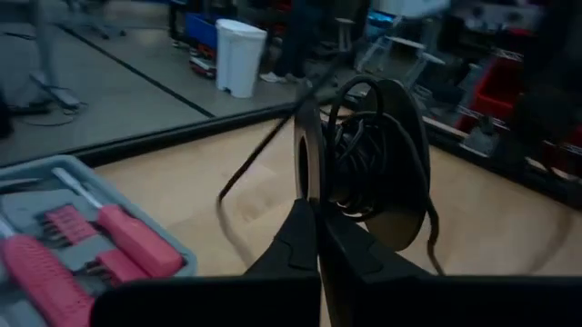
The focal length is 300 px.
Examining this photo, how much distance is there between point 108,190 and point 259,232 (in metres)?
0.14

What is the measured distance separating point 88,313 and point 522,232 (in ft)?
1.59

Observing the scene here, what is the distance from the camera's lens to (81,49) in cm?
310.6

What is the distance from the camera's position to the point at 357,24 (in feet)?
11.61

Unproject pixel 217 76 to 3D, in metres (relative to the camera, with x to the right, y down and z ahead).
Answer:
(-0.750, -0.892, 2.936)

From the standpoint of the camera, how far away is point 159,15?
15.115ft

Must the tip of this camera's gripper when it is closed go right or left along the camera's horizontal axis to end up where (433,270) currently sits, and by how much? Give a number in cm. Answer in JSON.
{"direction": "right", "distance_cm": 13.4}

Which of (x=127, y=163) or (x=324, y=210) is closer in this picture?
(x=324, y=210)

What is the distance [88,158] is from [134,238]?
6.08 inches

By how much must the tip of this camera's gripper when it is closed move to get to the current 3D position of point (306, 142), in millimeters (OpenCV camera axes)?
(-5, -29, 15)

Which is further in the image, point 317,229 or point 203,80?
point 203,80

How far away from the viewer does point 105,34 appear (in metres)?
3.70

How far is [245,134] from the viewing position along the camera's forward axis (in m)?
0.47

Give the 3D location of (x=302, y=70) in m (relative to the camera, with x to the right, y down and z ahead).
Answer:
(0.114, -1.152, 3.544)

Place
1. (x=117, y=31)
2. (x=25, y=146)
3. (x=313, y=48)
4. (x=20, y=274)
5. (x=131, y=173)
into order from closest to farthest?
(x=20, y=274), (x=131, y=173), (x=25, y=146), (x=313, y=48), (x=117, y=31)

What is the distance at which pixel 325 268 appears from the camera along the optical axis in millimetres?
88

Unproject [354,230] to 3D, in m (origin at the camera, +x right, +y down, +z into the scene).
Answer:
(0.017, 0.018, 0.081)

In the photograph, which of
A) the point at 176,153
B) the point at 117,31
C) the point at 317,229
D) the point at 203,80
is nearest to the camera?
the point at 317,229

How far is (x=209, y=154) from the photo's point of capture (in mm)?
399

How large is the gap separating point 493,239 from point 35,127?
2.26m

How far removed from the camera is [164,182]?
33.1cm

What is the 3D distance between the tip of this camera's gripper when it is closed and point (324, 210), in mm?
13

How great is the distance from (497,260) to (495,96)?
1652 millimetres

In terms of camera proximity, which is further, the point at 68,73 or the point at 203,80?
the point at 203,80

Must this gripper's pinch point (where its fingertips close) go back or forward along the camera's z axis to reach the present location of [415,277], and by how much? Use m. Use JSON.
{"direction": "back", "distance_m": 0.067}

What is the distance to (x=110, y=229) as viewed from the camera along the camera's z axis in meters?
0.23

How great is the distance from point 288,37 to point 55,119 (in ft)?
7.58
